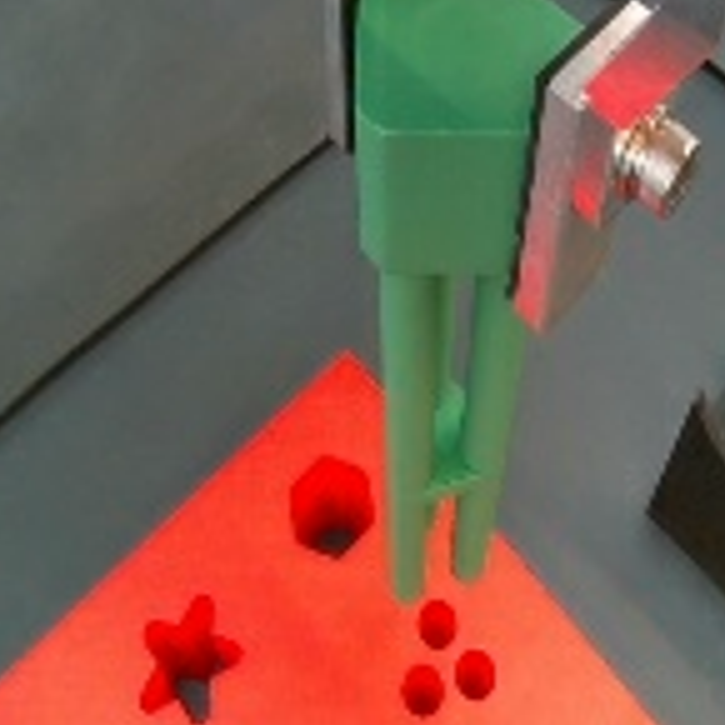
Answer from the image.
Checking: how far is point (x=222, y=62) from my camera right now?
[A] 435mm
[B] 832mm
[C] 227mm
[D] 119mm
A
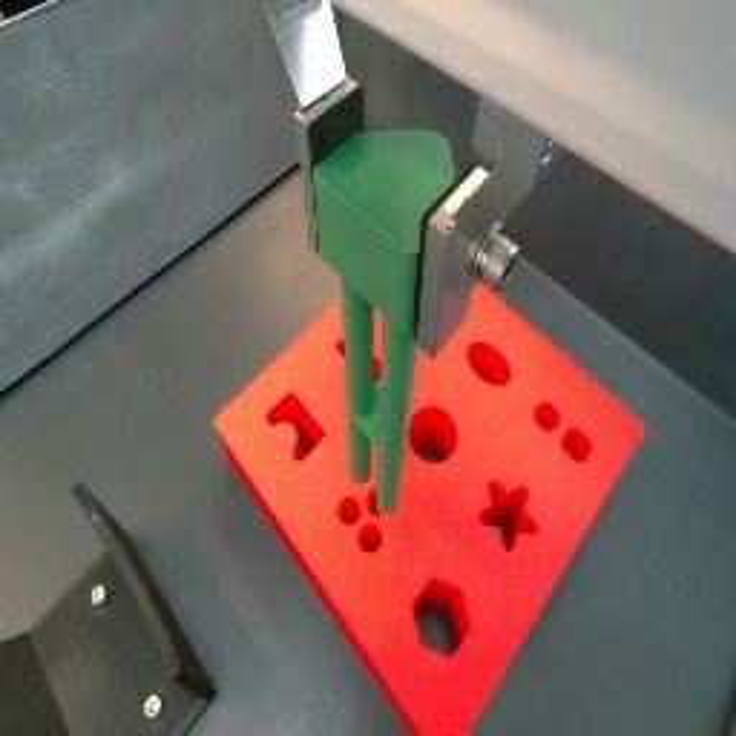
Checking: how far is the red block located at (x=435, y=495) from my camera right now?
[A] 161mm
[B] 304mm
B
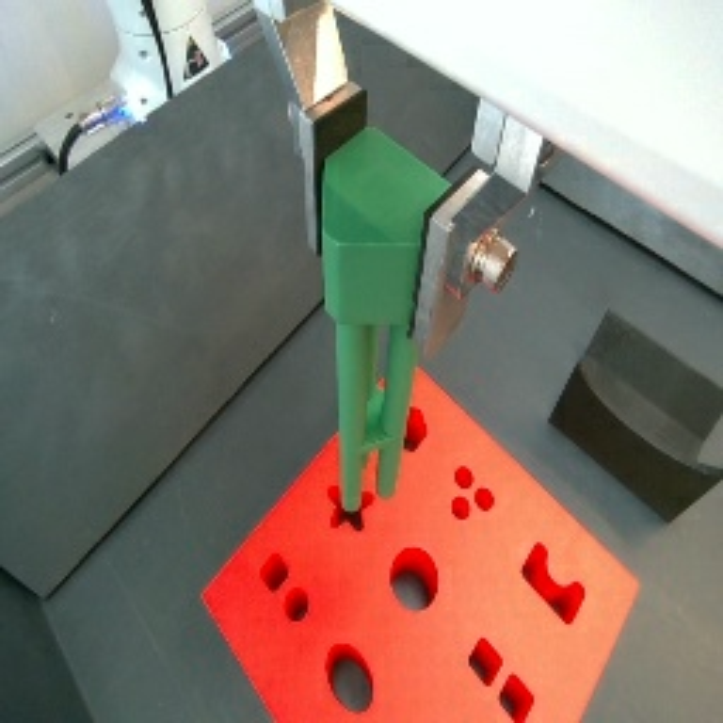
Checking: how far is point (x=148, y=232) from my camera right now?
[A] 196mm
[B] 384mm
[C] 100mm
B
